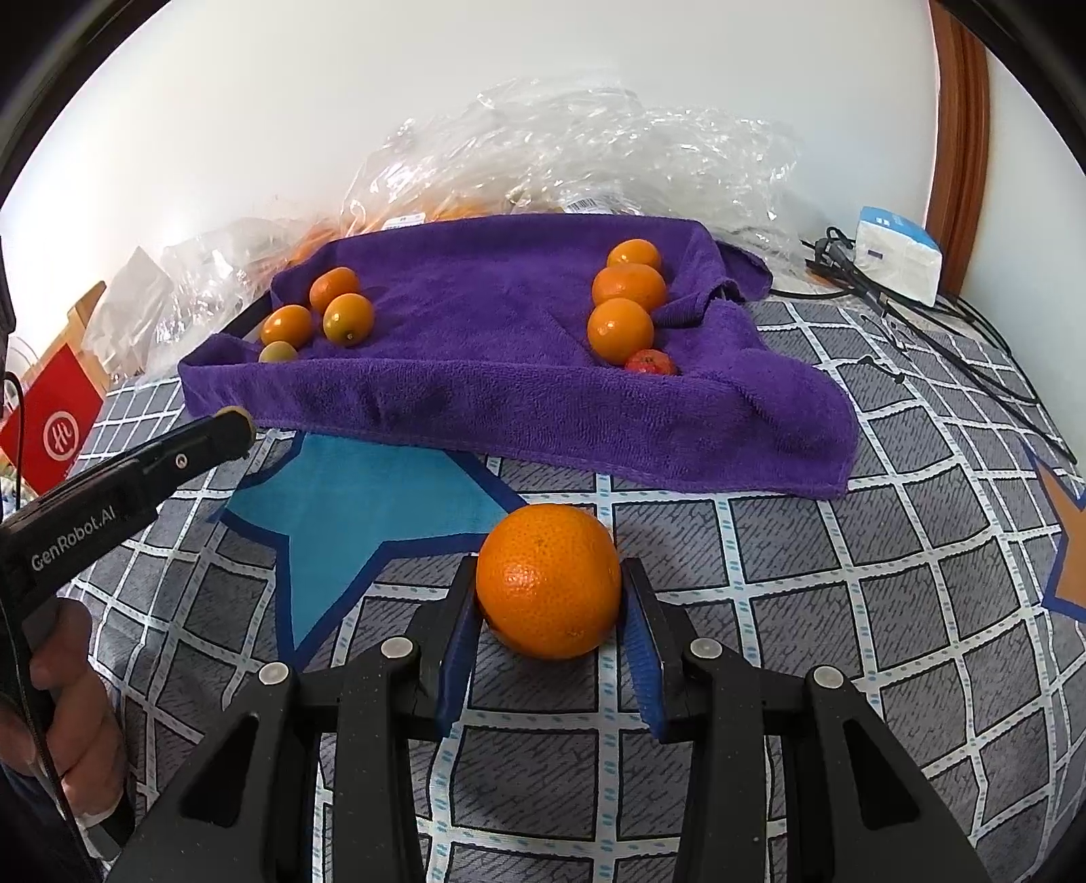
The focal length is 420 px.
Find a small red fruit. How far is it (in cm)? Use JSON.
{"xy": [650, 360], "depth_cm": 16.4}
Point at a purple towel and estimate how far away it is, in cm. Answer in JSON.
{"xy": [427, 369], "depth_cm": 14.8}
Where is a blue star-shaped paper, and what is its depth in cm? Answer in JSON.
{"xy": [341, 507], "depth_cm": 15.5}
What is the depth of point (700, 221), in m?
0.310
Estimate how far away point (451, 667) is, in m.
0.074
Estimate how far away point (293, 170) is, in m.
0.361
